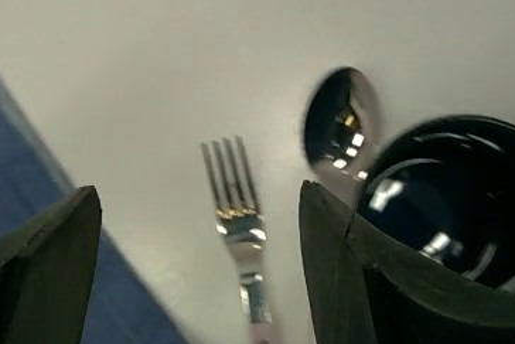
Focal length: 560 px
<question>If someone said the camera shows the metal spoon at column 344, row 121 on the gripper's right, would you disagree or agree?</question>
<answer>Agree.</answer>
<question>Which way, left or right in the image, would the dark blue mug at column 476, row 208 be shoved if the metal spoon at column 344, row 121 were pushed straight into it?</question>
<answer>Right.</answer>
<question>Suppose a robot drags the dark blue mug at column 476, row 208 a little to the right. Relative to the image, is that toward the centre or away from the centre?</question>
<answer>Away from the centre.</answer>
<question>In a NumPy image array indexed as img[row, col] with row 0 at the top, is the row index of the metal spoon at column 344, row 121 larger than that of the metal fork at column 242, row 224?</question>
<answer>No.</answer>
